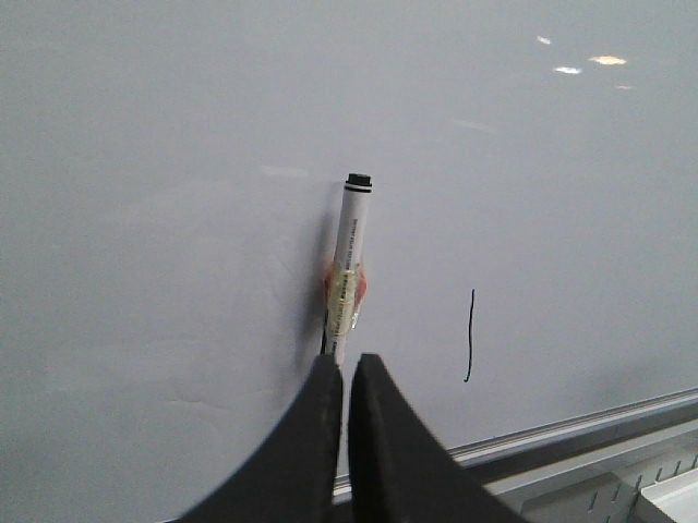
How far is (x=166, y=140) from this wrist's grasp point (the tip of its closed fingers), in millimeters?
183

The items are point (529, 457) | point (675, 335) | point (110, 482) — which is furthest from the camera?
point (675, 335)

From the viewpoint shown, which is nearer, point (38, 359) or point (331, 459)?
point (331, 459)

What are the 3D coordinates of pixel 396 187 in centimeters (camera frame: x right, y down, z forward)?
(2.8, -3.2, 32.7)

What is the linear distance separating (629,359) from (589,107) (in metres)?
0.258

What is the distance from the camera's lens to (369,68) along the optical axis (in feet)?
0.973

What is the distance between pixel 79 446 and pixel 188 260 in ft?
0.357

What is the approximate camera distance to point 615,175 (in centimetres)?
42.6

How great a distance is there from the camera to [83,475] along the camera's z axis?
282 millimetres

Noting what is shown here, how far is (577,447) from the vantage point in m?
0.521

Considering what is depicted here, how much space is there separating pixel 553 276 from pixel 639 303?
12.9 centimetres

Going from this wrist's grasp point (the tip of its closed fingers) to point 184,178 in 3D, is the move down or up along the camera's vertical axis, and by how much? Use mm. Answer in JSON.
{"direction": "up", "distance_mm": 63}

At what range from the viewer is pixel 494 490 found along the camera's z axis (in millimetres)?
466

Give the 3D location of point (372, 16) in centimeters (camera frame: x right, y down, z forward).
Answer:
(1.2, -12.0, 29.0)

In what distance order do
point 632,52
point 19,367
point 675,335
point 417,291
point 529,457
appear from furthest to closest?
point 675,335 > point 529,457 > point 632,52 > point 417,291 > point 19,367

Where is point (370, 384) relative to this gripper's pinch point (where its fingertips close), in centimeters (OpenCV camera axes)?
(0.4, -0.7, -1.9)

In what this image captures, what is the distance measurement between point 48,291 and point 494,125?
27.2 cm

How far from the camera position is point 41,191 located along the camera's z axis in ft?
0.778

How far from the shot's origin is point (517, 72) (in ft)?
1.144

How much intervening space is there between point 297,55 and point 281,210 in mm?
81

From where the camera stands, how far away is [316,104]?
288 millimetres

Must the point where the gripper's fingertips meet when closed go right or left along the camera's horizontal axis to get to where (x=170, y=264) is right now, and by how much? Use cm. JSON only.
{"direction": "left", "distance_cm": 9.0}

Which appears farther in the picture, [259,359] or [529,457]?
[529,457]

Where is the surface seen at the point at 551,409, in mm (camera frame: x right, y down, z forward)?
(176, 147, 472)

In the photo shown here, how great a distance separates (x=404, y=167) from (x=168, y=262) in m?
0.146

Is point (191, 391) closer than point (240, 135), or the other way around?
point (240, 135)

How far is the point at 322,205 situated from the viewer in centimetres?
30.6
